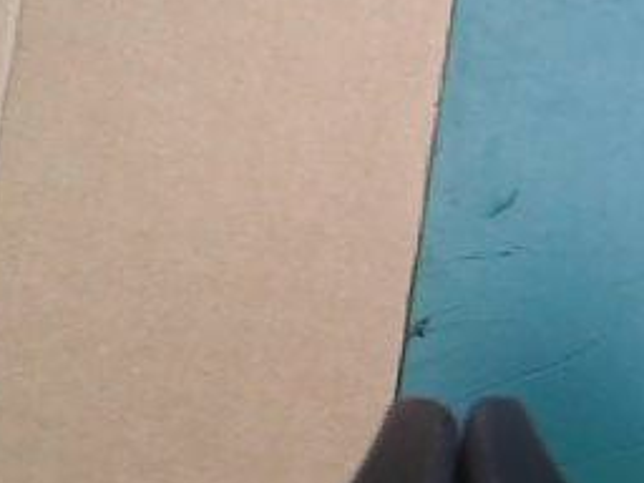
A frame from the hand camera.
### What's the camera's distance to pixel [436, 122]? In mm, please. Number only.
273

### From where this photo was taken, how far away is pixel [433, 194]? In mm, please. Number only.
271

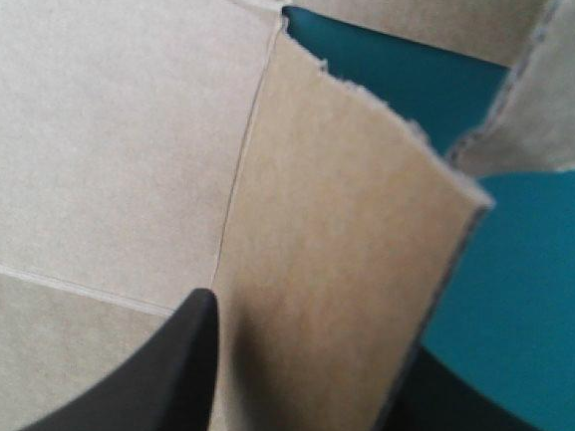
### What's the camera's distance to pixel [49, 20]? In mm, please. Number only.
125

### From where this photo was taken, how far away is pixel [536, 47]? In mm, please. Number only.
113

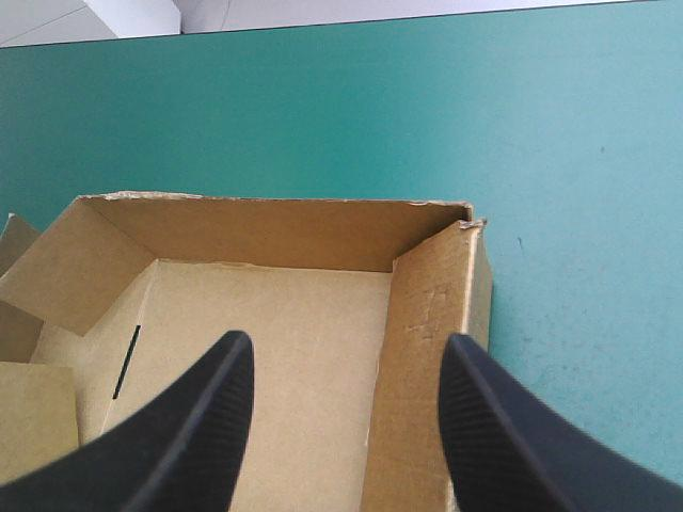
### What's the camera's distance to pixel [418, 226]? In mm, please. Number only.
310

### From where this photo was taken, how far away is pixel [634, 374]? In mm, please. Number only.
305

